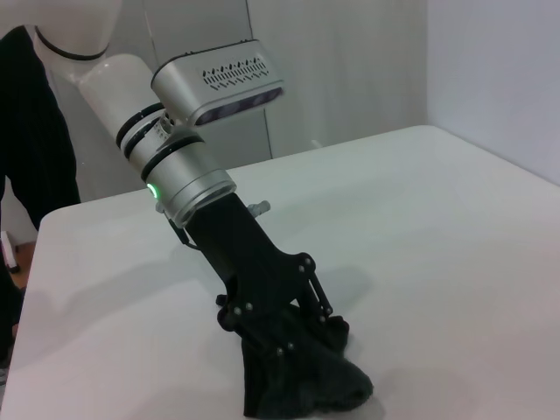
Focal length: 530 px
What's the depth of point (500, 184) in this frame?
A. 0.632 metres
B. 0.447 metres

A.

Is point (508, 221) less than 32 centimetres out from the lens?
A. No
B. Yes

A.

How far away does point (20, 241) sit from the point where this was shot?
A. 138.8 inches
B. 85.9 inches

B.

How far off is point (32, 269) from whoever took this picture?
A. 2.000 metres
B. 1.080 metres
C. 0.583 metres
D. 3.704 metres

C.

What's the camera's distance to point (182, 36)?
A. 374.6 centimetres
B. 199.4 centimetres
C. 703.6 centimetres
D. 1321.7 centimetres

B.

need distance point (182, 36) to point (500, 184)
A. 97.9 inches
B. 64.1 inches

B.

